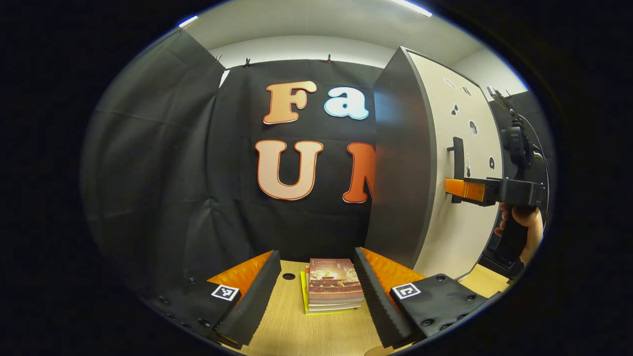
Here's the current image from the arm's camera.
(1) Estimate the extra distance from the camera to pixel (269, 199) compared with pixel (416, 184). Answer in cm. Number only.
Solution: 44.2
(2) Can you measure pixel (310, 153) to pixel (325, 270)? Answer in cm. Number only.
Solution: 56.9
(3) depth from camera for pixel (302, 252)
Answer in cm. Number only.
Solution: 74.3
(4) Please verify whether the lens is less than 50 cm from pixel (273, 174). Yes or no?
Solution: No.
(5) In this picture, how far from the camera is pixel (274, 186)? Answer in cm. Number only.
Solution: 74.9
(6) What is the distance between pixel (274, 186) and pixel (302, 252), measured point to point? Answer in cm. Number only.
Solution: 40.8
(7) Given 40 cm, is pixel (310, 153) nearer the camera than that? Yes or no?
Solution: No.
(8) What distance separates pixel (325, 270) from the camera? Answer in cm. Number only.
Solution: 46.5
